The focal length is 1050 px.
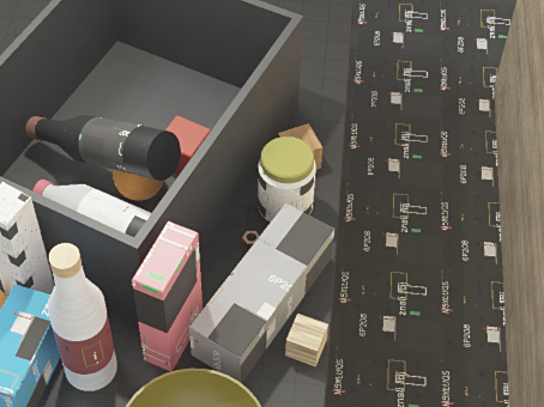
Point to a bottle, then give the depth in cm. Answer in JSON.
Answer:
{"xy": [112, 144], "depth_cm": 124.4}

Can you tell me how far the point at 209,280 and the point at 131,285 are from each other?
0.134 meters

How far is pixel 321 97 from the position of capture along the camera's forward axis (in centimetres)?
146.4

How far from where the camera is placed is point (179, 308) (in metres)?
1.145

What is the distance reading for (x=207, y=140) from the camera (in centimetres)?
119.3

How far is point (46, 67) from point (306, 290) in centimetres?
45.1

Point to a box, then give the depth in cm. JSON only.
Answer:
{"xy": [261, 292], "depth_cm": 119.6}

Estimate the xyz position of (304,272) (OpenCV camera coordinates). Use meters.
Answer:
(0.038, 0.080, 1.224)

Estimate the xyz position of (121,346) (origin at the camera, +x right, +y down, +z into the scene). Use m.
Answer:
(-0.176, 0.167, 1.225)

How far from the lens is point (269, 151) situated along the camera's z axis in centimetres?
127.2

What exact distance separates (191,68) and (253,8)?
18.7 centimetres

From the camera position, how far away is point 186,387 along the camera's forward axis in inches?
45.79

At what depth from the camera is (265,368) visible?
47.78 inches

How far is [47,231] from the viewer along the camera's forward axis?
1.177 metres

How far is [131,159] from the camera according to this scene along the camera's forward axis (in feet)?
4.030
